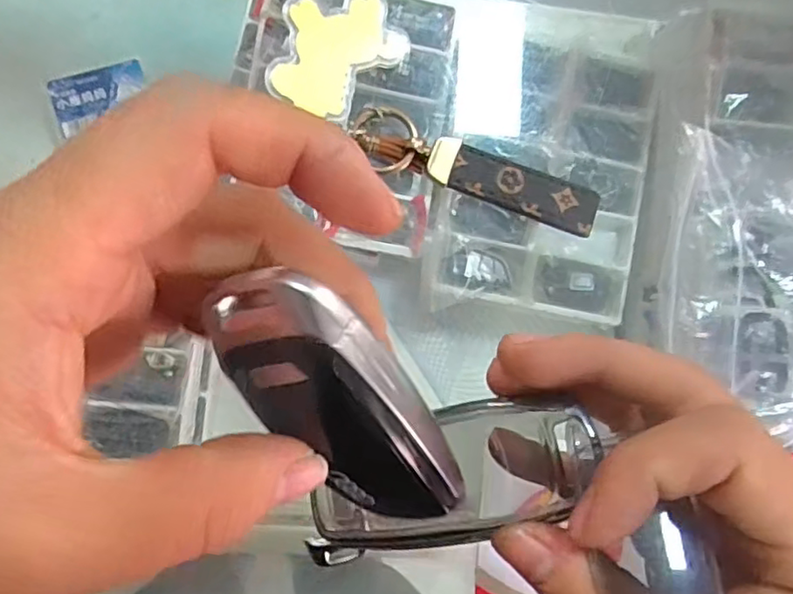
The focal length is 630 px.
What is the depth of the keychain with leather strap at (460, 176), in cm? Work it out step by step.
Edge pixels: (350, 125), (593, 225)
Real size ≈ 12.1 cm
Apparent size = sqrt((593 - 350)^2 + (225 - 125)^2) = 263 px
Distance = focal length * real size / apparent size = 630 * 12.1 / 263 = 29.0 cm
